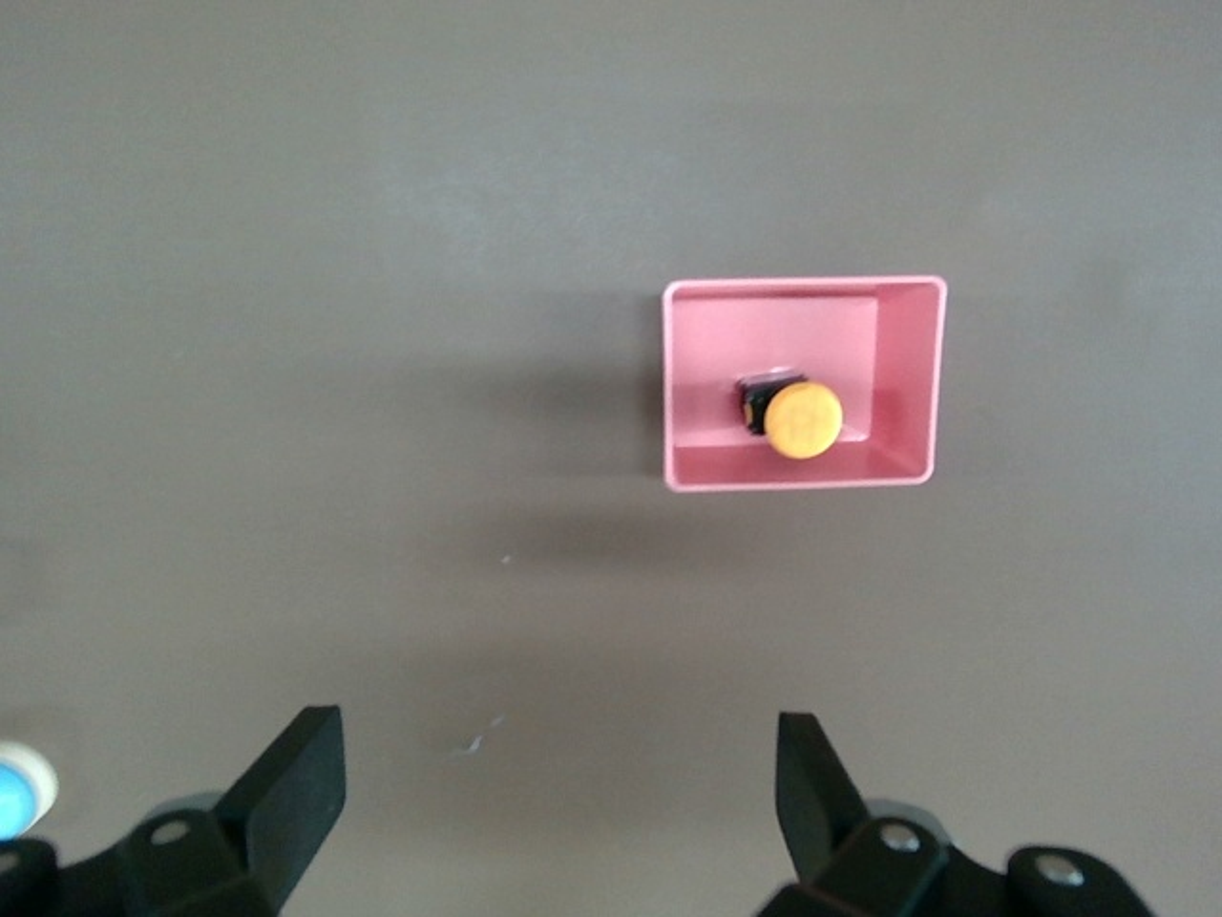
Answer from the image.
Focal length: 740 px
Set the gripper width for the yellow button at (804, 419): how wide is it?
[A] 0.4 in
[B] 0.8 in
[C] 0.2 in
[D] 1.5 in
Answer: D
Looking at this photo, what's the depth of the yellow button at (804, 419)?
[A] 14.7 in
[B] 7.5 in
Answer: A
